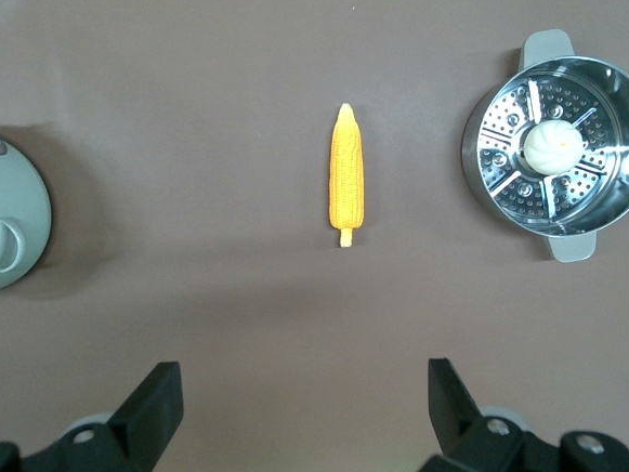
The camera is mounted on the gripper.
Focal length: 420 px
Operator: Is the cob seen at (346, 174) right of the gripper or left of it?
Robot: right
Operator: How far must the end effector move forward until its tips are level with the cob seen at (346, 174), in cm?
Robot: 43.2 cm
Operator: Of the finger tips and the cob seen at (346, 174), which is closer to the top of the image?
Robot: the cob seen at (346, 174)
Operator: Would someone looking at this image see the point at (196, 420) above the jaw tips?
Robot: no
